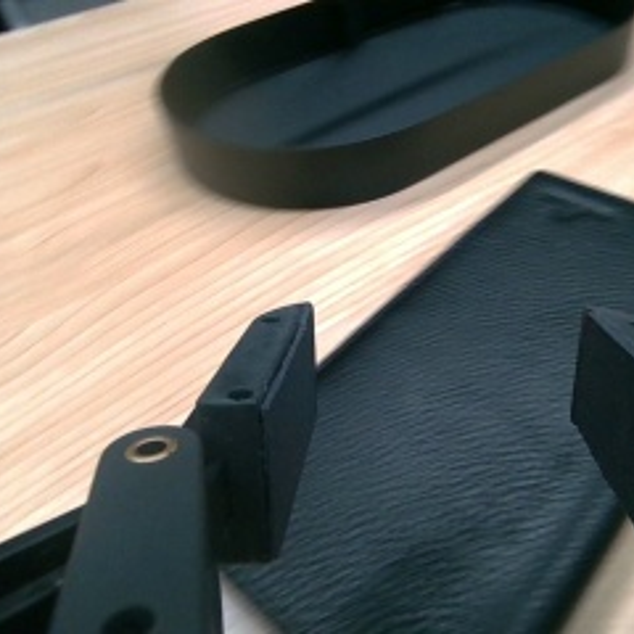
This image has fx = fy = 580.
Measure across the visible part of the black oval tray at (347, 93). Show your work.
Physical size ≈ 19.6 cm
Edges: (165, 104), (558, 104)
Size in pixels = 558 − 165 = 393 px
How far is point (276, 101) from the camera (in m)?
0.32
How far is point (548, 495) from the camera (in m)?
0.15
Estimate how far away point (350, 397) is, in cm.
17.2
